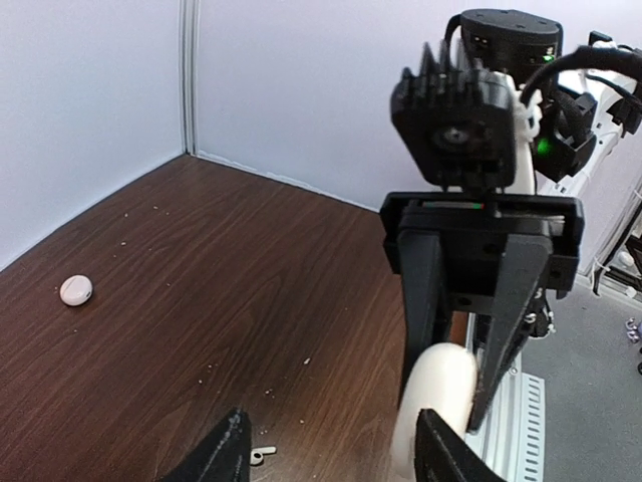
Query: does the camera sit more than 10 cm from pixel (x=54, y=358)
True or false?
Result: True.
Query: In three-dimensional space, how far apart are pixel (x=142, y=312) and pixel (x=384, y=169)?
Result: 51.2 cm.
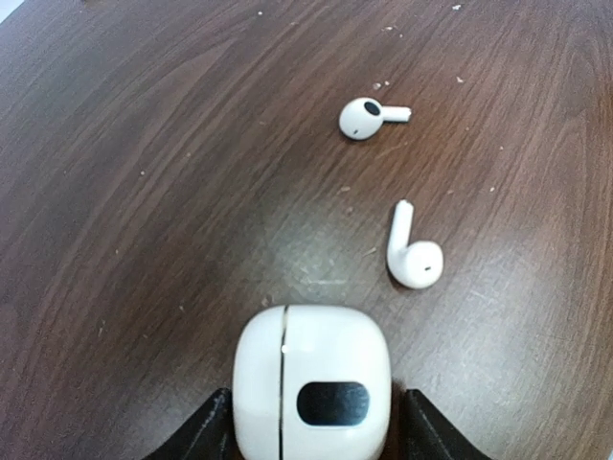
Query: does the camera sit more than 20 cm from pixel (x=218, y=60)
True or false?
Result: False.
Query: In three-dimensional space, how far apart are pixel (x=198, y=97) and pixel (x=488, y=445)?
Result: 19.0 cm.
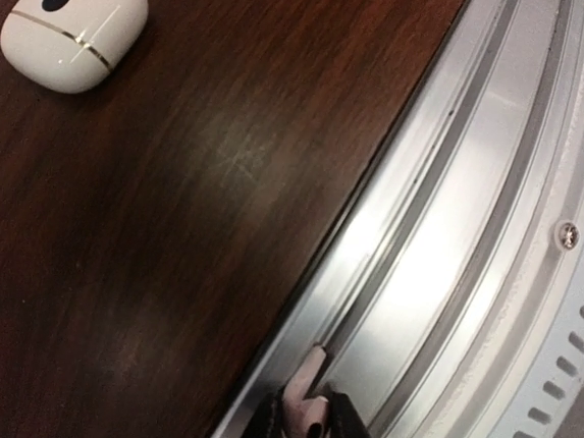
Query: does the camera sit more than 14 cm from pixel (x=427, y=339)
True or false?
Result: False.
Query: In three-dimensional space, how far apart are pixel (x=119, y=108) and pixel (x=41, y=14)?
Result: 4.3 cm.
